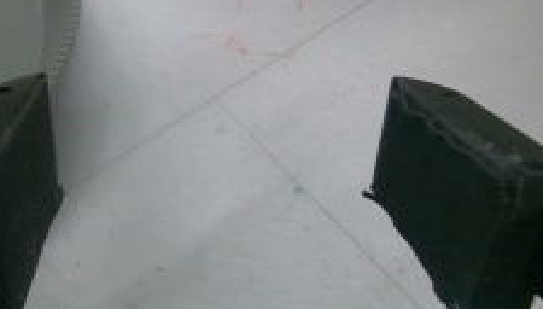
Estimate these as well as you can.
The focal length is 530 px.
What is the distance between pixel (452, 59) and pixel (387, 247), measured point to point? Answer in cm.
Answer:
about 7.8 centimeters
quick q: pixel (452, 59) under 10 centimeters from the cam? (Y/N)
Answer:
N
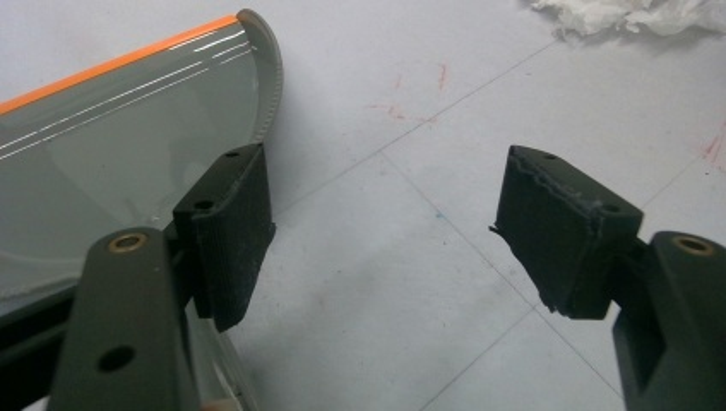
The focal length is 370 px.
What is the distance between pixel (708, 96) and pixel (654, 339), measured point to point? Answer in cm.
Answer:
about 19.0 centimeters
quick q: pixel (399, 295) under 20 centimeters from the cam? (Y/N)
Answer:
Y
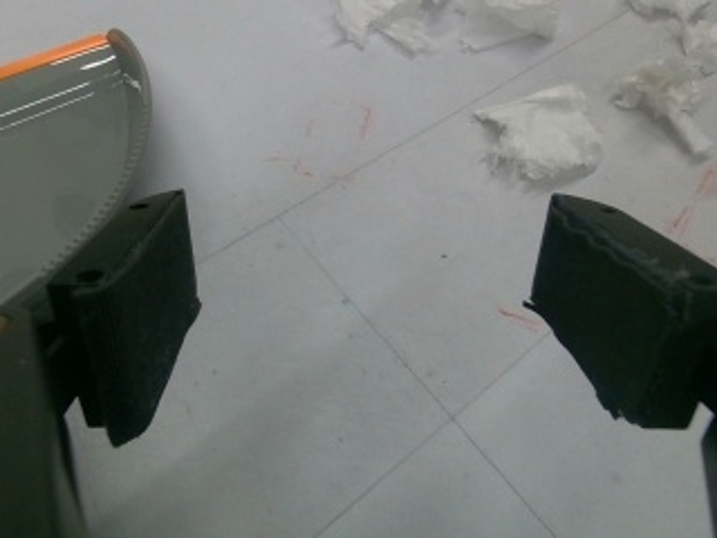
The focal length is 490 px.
What is the distance between pixel (236, 234) and pixel (308, 30), measured point to point? Answer in cm.
Answer:
about 12.3 centimeters
quick q: pixel (579, 79) under 30 centimeters from the cam? (Y/N)
Answer:
Y
